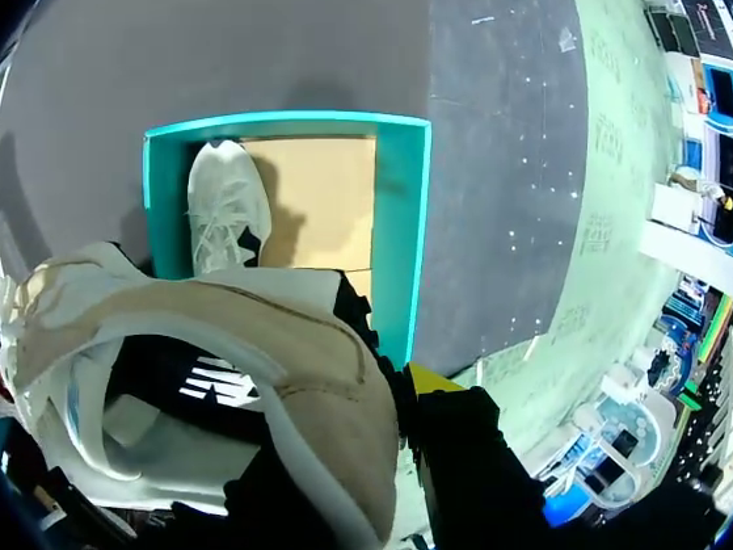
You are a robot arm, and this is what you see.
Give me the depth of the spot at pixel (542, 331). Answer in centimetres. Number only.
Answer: 205.1
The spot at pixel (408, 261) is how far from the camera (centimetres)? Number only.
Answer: 34.0
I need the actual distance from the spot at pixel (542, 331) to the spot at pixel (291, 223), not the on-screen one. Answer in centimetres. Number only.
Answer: 240.4
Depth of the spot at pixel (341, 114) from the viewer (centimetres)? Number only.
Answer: 23.4
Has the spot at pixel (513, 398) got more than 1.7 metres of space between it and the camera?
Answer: yes
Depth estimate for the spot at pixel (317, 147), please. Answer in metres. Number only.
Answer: 0.358
